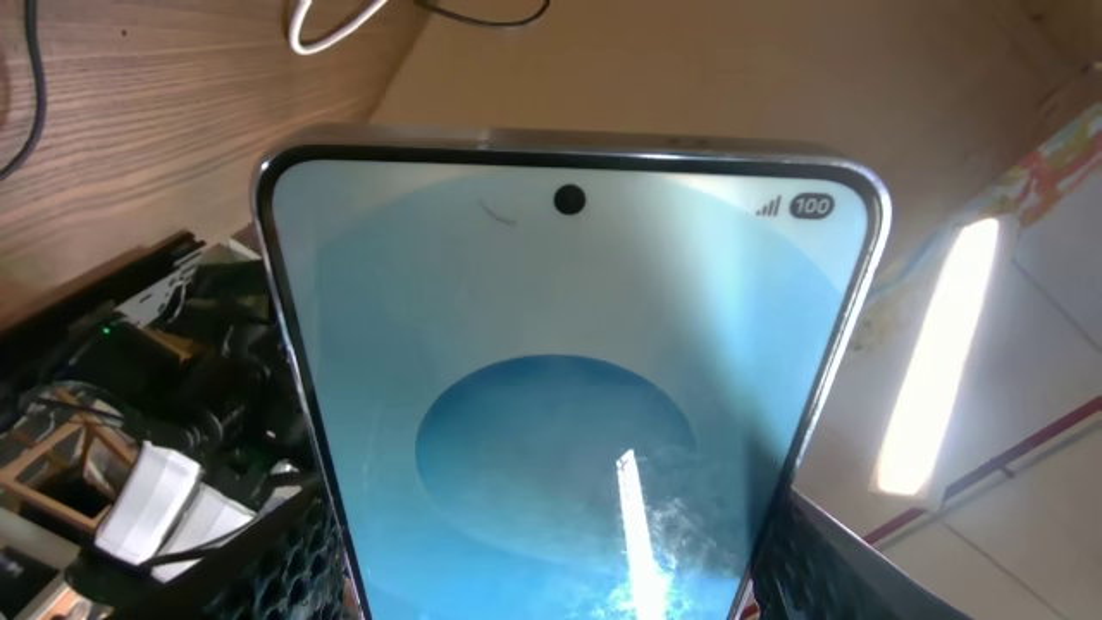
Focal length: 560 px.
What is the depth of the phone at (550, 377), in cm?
7.5
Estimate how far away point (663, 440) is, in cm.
7.9
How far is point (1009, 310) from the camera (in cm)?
213.5
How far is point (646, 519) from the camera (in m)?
0.09
